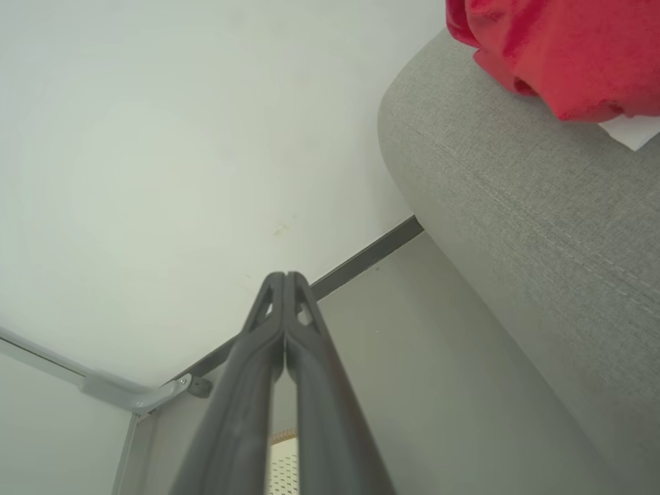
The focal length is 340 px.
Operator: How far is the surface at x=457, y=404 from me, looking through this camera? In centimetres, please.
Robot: 49.1 centimetres
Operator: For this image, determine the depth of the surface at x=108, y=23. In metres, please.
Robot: 0.441 metres
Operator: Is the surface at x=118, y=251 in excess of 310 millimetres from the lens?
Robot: yes
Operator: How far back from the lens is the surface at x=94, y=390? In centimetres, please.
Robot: 77.7 centimetres
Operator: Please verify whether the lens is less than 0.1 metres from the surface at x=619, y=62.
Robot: no
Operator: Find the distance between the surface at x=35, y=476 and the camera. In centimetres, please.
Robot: 58.1 centimetres
